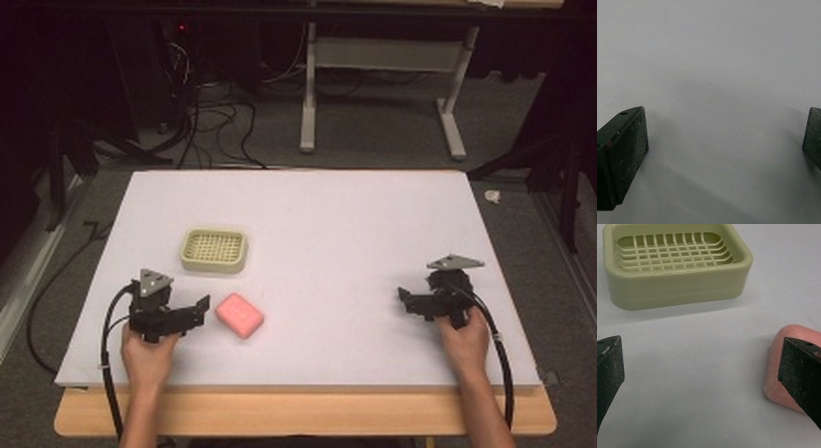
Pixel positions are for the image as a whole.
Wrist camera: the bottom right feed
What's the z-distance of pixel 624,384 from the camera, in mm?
Around 126 mm.
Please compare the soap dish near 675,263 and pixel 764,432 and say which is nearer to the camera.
Pretty sure it's pixel 764,432.
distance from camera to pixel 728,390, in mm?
About 139 mm.
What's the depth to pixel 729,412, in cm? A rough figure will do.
13 cm, roughly.
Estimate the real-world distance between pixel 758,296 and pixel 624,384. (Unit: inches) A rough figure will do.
Best guess: 6 in.
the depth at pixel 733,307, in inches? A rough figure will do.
About 7 in.
